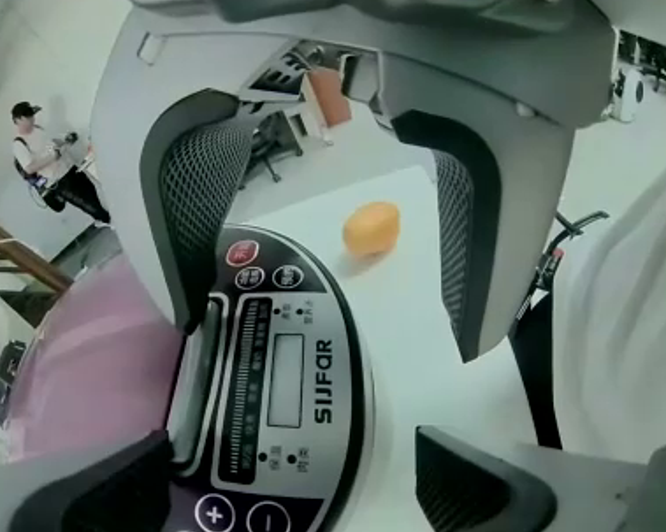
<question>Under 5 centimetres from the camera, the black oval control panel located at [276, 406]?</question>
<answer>no</answer>
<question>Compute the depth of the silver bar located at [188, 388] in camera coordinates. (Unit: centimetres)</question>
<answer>9.4 centimetres</answer>
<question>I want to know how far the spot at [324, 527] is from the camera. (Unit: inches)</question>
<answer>2.6 inches</answer>
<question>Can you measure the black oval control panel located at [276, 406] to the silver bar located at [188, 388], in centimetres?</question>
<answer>4.0 centimetres</answer>
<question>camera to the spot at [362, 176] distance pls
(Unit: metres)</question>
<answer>1.859 metres</answer>
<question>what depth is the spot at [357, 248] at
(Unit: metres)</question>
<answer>0.380 metres</answer>
